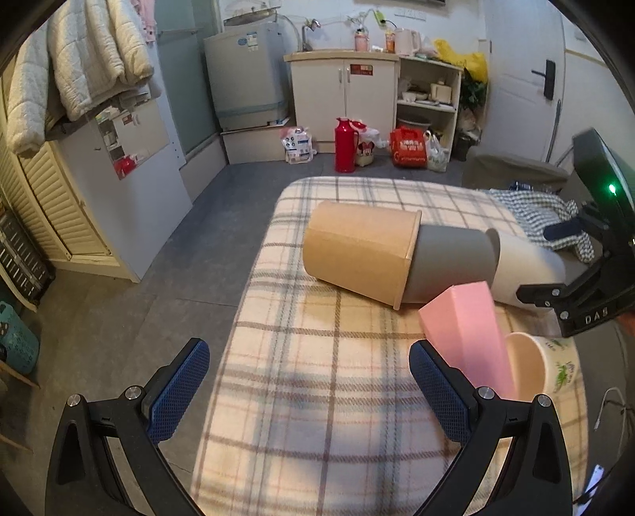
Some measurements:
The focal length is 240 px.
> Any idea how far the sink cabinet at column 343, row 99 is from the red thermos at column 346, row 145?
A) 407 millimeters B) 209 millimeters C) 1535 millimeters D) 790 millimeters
A
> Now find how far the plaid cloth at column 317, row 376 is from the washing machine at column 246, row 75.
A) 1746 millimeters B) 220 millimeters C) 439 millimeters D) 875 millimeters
A
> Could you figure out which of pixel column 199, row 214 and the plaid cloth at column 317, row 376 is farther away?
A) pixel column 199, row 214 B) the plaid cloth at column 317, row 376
A
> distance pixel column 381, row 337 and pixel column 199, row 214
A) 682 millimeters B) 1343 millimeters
B
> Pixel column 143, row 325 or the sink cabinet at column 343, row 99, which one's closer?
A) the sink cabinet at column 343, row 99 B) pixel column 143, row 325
B
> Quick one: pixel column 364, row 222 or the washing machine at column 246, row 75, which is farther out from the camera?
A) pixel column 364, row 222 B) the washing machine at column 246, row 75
B
